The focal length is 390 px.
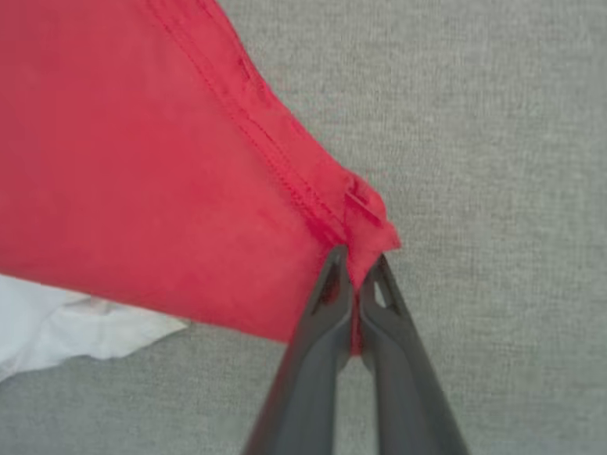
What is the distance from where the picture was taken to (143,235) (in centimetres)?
16.2

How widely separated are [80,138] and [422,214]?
5.51 inches

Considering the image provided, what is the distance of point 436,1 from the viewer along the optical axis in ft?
0.478

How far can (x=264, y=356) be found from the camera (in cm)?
16.6

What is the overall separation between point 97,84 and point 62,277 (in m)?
0.080

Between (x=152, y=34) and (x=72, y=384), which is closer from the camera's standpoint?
(x=152, y=34)

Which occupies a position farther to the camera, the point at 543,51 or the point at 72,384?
the point at 72,384

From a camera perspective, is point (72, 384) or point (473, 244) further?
point (72, 384)

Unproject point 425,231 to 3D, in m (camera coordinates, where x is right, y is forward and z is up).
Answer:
(0.048, 0.148, -0.001)

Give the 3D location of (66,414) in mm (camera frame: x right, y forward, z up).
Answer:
(-102, 176, -81)

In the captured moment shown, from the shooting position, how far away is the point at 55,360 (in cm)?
17.4

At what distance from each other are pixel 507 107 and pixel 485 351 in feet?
0.319

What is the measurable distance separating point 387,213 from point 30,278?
150 mm

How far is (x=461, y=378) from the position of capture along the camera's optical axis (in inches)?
5.91

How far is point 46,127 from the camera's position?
0.535ft

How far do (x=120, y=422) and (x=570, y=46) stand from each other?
0.798 ft

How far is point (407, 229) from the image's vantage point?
14.8cm

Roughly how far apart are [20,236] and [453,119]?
0.599 ft

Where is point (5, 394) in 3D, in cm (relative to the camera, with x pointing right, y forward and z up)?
(-13.2, 18.0, -7.4)

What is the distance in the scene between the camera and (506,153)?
0.143 m

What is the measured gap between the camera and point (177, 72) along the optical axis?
155mm
